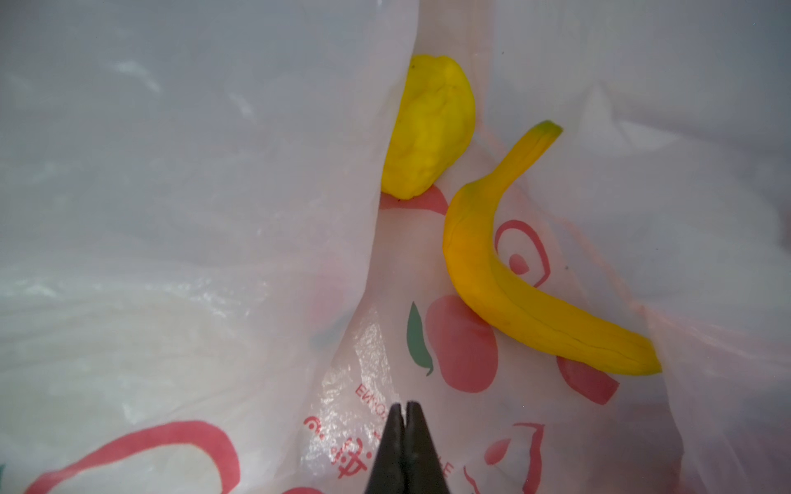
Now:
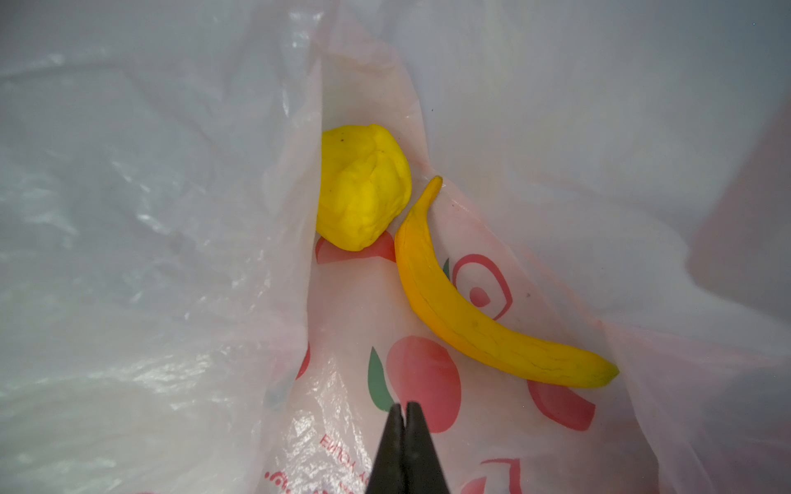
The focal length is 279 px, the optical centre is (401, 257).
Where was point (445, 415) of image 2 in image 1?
[481, 376]
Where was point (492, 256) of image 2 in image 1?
[534, 225]
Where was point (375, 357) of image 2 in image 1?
[414, 313]
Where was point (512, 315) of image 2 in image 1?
[549, 286]
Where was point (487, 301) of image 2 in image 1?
[526, 270]
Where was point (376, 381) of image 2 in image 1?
[414, 337]
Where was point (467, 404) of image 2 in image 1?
[501, 368]
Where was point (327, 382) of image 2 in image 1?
[366, 333]
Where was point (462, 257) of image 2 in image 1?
[506, 222]
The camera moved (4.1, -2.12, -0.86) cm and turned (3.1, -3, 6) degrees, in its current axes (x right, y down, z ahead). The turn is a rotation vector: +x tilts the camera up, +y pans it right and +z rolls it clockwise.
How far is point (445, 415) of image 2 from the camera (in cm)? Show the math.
In image 1: (481, 376)
Lens distortion: small, but non-square pixels can throw off triangulation
Estimated depth ≈ 19.0 cm
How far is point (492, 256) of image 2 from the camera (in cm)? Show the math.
In image 1: (534, 225)
Lens distortion: small
Without the rotation = (534, 225) rotated by (-3.1, 3, -6) degrees = (548, 225)
Disparity in x = 548 - 492 = 56 px
Pixels from centre = 548 - 401 = 147 px
Depth = (focal length × move right - pixels from centre × move ahead) / disparity = (279 × 4.1 - 147 × (-0.86)) / 56 = (1143.9 - (-126.42)) / 56 = 1270.32 / 56 = 22.7 cm
